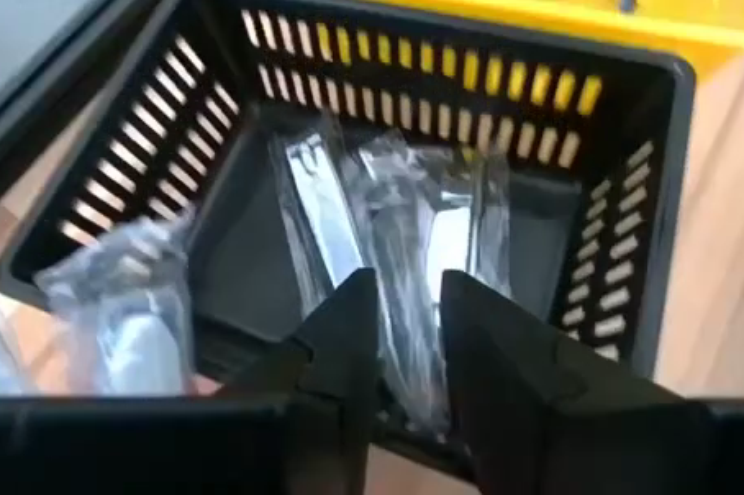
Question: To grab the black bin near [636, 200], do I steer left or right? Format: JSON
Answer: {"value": "right"}

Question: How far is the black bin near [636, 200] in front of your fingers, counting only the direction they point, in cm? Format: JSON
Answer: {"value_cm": 2.7}

